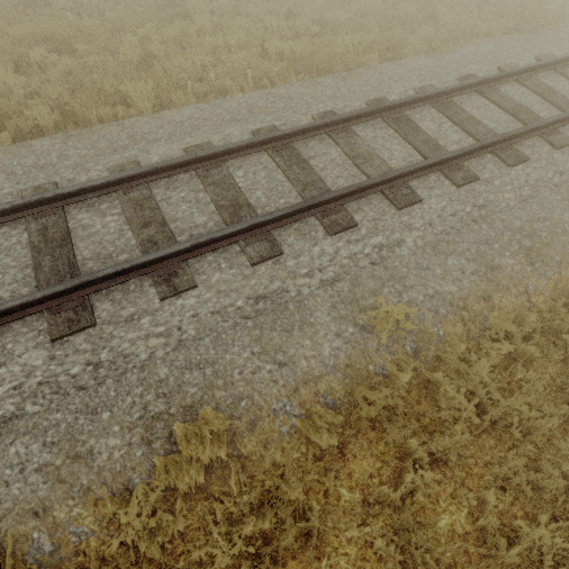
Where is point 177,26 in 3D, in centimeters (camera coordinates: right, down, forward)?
(-228, -564, 921)

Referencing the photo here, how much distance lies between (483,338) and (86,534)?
4.55 m

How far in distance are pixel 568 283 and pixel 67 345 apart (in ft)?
20.2

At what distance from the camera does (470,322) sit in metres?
4.94

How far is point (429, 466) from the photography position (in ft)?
14.2

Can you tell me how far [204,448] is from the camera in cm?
384

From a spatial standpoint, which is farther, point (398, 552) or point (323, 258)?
point (323, 258)

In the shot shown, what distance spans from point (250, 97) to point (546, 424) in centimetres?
680

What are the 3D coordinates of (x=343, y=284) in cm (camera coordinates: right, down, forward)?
(74, -1, 505)

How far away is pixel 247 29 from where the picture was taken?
9.68 metres

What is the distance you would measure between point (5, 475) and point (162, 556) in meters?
1.52

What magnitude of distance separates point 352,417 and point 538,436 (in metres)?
1.88

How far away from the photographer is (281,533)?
13.3 feet

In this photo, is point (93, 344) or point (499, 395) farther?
point (93, 344)

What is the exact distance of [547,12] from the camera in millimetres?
9746

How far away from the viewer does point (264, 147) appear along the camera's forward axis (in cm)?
630

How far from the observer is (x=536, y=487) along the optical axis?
4075 mm

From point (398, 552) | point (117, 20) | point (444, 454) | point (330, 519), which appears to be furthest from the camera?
point (117, 20)

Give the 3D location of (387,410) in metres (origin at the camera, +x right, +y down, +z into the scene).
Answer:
(1.14, 1.35, 4.48)

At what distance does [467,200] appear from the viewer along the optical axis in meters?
5.71

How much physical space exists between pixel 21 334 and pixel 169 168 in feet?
8.93

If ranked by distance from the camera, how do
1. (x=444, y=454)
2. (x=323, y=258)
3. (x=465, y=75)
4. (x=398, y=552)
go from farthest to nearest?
(x=465, y=75) > (x=323, y=258) > (x=444, y=454) > (x=398, y=552)
